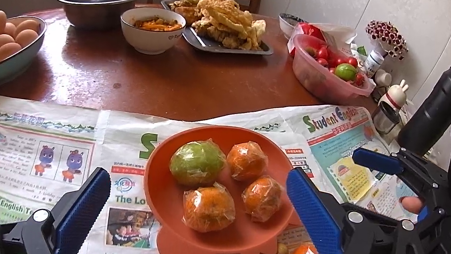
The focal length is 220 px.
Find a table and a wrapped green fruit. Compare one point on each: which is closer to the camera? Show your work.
Table: at (162, 76), depth ≈ 33.4 cm
Wrapped green fruit: at (197, 163), depth ≈ 18.8 cm
Depths: 18.8 < 33.4
Closer: wrapped green fruit
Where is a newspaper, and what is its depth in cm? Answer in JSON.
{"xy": [20, 169], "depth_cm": 16.9}
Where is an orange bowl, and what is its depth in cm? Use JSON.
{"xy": [162, 204], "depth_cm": 17.3}
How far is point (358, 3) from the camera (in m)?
0.680
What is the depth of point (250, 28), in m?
0.452
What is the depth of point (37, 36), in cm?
26.7
